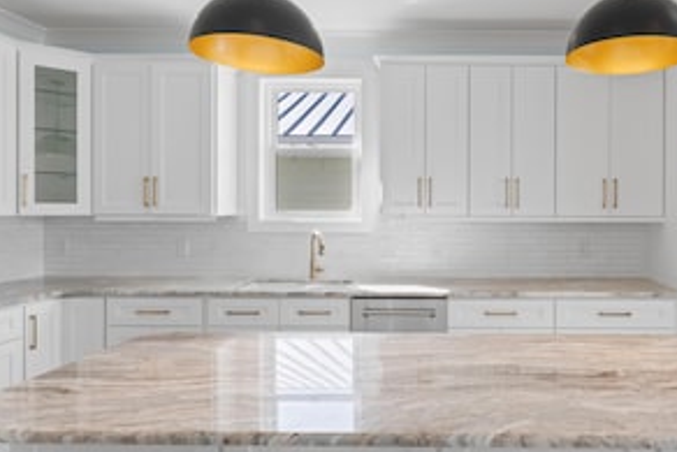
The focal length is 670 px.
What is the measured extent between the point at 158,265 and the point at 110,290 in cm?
74

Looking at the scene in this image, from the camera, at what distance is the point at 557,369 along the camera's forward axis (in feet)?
6.69

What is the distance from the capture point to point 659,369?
198cm

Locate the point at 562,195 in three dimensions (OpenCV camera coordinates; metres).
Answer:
(1.50, -0.20, 4.28)

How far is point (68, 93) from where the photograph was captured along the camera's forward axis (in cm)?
468

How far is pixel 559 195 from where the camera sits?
4278mm

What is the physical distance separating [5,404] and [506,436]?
124cm

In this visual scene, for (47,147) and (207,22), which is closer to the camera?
(207,22)

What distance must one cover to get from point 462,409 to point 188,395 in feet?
2.41

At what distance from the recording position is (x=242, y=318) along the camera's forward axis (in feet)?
13.9

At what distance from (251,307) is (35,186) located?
153 centimetres

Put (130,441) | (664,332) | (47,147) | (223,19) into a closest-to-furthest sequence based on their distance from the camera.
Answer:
(130,441) → (223,19) → (664,332) → (47,147)

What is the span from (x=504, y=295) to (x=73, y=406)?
2704 millimetres

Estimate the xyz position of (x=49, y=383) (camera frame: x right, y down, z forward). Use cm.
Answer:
(-78, 44, 205)

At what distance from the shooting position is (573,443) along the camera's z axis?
4.60 ft

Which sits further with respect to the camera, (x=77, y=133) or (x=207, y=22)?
(x=77, y=133)

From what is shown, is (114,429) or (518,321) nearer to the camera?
(114,429)

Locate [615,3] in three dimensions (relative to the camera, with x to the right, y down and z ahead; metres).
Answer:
(0.87, -0.70, 1.99)

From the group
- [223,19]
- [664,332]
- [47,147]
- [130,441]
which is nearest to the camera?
[130,441]

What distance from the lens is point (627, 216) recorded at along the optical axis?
13.7 ft

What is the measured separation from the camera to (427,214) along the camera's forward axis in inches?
174

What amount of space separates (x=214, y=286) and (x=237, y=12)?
2605mm

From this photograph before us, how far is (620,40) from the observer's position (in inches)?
81.7
